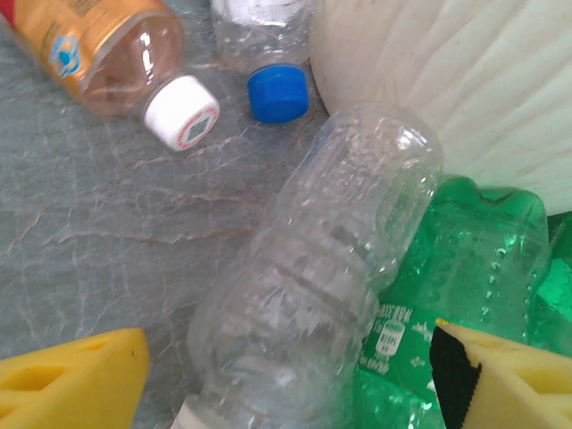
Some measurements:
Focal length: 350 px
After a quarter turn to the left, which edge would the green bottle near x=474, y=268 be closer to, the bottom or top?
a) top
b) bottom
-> a
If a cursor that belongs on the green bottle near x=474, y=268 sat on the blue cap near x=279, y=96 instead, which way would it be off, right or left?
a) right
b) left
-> b
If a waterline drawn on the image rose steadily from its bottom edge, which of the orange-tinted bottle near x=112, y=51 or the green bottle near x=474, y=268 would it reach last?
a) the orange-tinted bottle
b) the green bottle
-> a
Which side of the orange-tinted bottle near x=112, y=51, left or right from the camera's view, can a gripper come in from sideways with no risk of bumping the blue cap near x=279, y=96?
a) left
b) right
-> a
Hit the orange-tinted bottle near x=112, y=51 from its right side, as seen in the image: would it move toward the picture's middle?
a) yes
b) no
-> b
